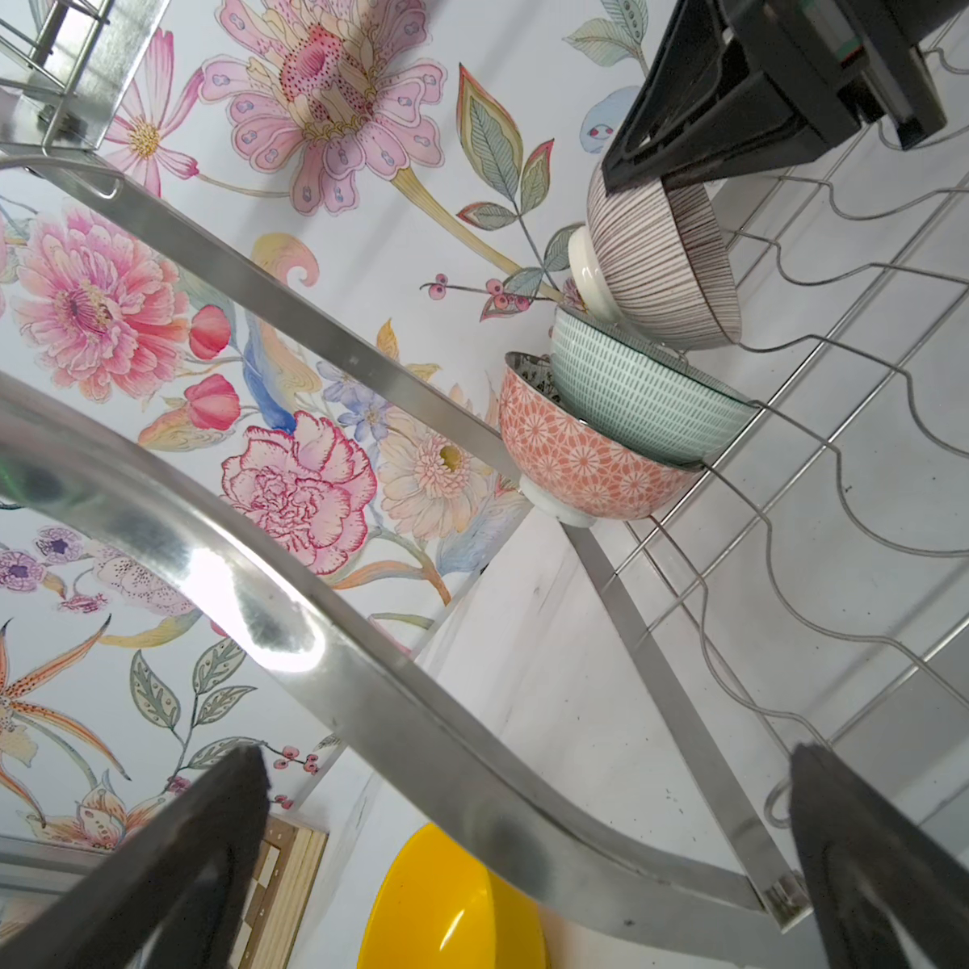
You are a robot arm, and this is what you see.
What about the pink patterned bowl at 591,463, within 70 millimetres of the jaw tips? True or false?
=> false
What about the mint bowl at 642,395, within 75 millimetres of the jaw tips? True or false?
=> false
